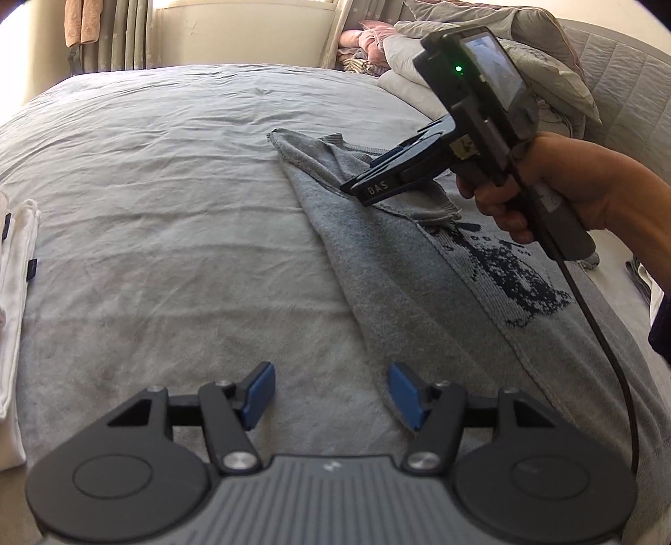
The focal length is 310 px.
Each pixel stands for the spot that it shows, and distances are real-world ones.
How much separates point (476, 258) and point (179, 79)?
1.02 metres

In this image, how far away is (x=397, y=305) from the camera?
0.651ft

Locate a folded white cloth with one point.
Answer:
(17, 294)

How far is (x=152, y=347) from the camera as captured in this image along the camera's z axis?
154mm

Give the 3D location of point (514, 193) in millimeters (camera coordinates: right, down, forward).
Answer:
(122, -68, 176)

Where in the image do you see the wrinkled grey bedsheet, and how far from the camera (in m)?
(168, 210), 0.242 m

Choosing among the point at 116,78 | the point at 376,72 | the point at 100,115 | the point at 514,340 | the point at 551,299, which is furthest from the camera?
the point at 376,72

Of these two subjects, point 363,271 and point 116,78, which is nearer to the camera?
point 363,271

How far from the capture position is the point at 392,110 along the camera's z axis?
704mm

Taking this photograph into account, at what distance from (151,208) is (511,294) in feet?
1.06

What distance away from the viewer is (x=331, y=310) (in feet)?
0.65

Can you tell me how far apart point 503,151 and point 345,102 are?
0.65 meters

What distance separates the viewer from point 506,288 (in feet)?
0.79

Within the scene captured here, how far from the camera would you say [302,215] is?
26.7cm

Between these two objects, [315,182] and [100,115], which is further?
[100,115]

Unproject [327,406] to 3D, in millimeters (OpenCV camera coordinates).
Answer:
(-2, 56, 153)

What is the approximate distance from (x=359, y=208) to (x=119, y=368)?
0.746 feet

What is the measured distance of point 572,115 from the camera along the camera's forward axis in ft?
2.06

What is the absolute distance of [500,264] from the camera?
0.27m
